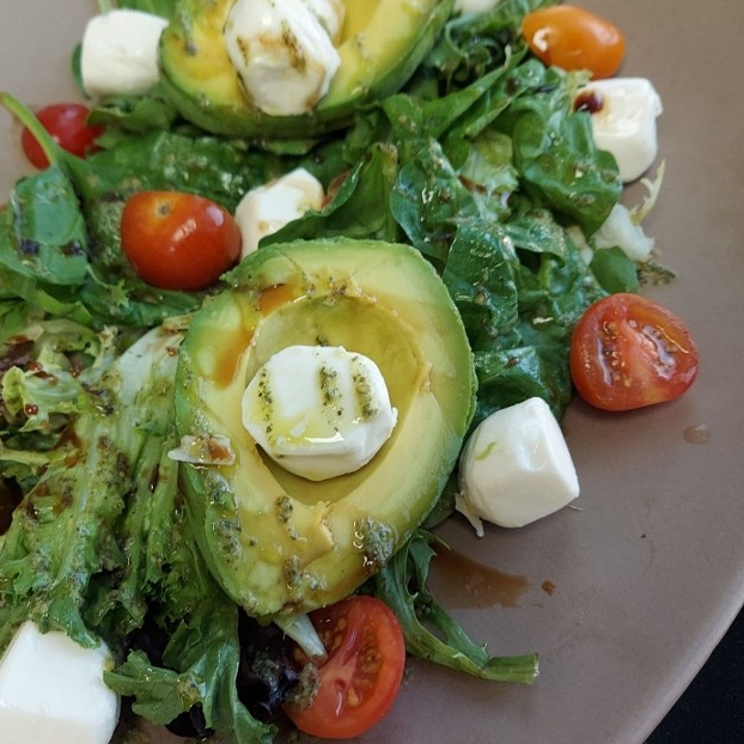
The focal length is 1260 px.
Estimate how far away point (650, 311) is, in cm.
31.3
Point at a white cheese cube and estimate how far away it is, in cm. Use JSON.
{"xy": [43, 707], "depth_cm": 28.5}
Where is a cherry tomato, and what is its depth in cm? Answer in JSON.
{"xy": [353, 669], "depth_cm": 28.6}
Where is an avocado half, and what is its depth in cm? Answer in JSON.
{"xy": [275, 504], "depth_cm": 28.0}
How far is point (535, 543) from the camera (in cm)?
30.2
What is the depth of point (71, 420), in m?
0.327
